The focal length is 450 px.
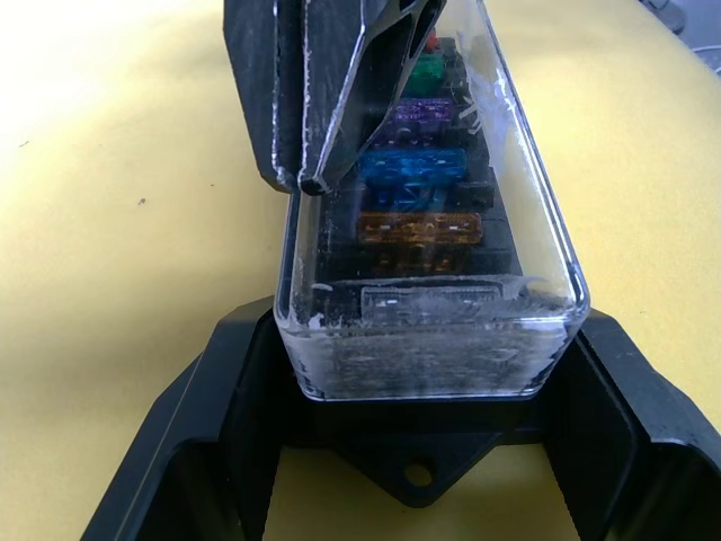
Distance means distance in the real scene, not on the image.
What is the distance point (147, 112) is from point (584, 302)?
16.8cm

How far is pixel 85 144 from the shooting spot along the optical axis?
156mm

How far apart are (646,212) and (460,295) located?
9.1 cm

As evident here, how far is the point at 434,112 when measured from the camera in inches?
3.61

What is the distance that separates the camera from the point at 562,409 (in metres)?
0.072

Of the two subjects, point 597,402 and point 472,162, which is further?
point 472,162

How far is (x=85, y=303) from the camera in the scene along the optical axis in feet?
0.371

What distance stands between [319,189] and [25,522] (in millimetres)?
84

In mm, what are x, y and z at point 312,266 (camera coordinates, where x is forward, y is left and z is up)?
(65, 7, 1)

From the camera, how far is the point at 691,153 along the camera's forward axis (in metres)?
0.143

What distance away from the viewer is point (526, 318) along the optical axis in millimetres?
62

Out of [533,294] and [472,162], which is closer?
[533,294]

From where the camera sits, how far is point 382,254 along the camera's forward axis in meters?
0.068

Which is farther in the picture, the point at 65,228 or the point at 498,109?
the point at 65,228

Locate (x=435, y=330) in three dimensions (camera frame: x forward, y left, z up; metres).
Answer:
(0.068, -0.011, -0.009)

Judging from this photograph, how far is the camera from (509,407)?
0.072 metres
